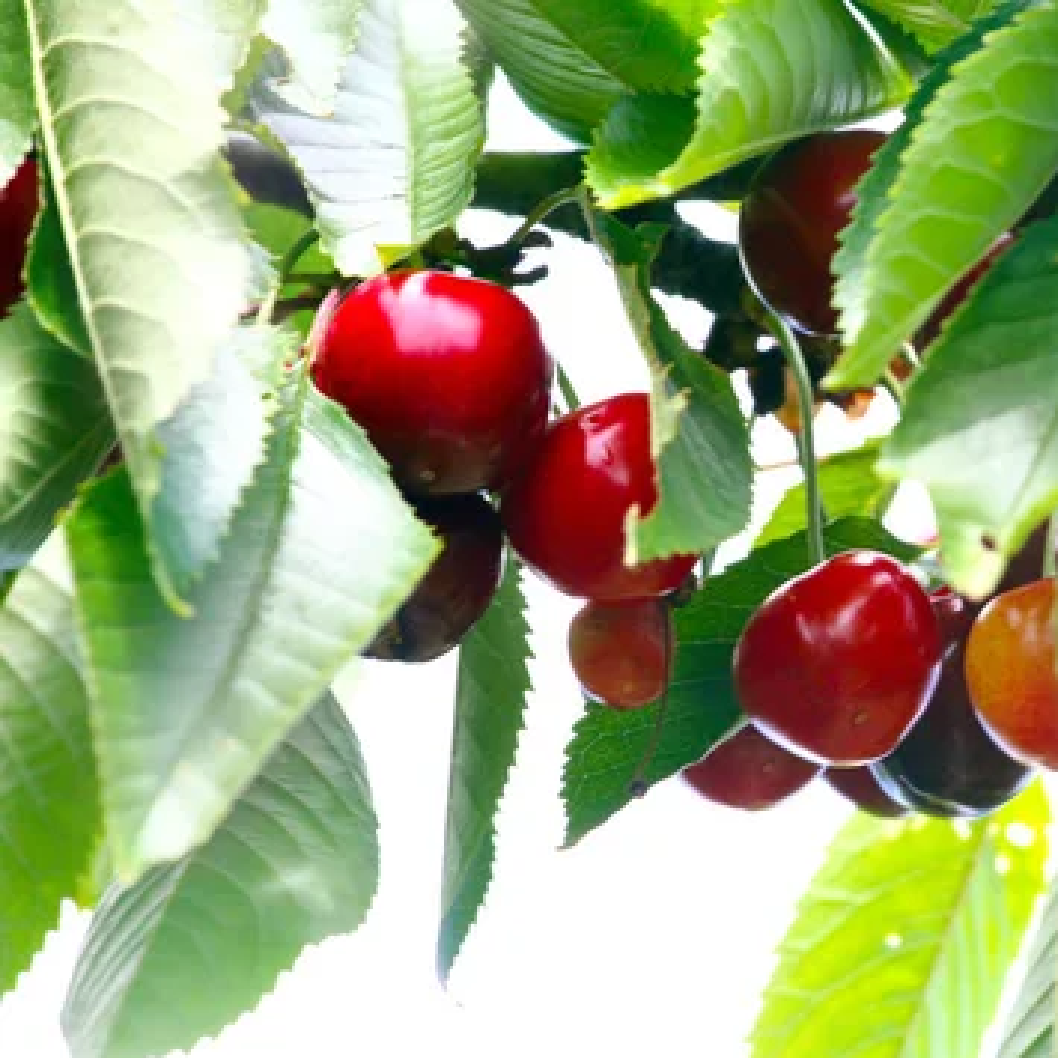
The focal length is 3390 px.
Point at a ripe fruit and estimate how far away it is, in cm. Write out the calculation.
Location: (439, 377)
Opposite edges: (341, 302), (531, 448)
Size in the image = sqrt((531 - 341)**2 + (448 - 302)**2) = 240 px
Actual size ~ 2.6 cm
Depth = focal length * actual size / size in the image = 3390 * 2.6 / 240 = 36.7 cm
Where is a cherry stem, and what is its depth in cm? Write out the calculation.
Location: (803, 436)
Opposite edges: (773, 311), (824, 561)
Size in the image = sqrt((824 - 773)**2 + (561 - 311)**2) = 255 px
Actual size ~ 3.1 cm
Depth = focal length * actual size / size in the image = 3390 * 3.1 / 255 = 41.2 cm
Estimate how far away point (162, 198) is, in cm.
33.0
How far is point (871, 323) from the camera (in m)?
0.313
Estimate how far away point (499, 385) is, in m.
0.371
